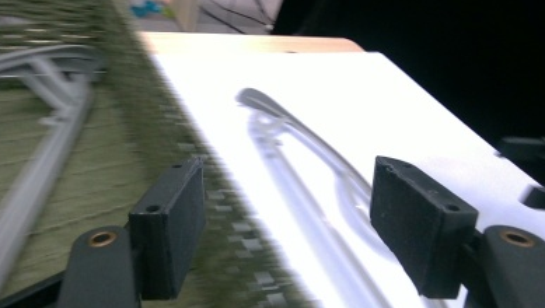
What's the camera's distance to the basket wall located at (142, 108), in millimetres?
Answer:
I'd estimate 248 mm.
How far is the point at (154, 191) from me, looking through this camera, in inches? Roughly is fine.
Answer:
Approximately 3 in.
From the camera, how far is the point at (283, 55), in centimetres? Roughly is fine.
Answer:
Maybe 56 cm.
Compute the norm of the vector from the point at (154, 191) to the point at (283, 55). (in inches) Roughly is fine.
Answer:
Just about 20 in.
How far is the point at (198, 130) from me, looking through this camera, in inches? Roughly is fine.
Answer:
Approximately 7 in.
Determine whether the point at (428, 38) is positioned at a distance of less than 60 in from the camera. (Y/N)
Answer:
Y
